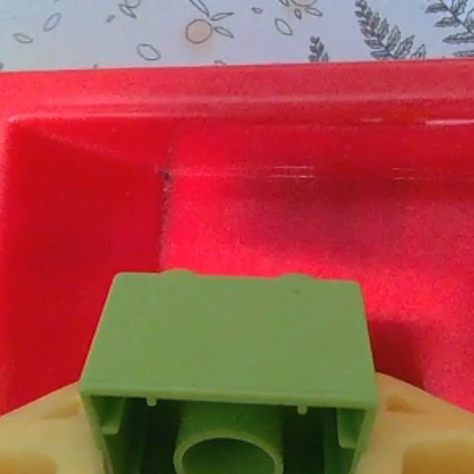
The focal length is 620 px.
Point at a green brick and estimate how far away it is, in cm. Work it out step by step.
Pixel: (230, 387)
Edge pixels: (89, 414), (374, 414)
Span in pixels = 374 - 89 = 285 px
Real span ≈ 3.2 cm
Distance = focal length × real span / span in pixels = 620 × 3.2 / 285 = 7.0 cm
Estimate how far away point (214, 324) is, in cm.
7.9
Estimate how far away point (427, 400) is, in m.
0.082
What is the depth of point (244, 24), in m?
0.190
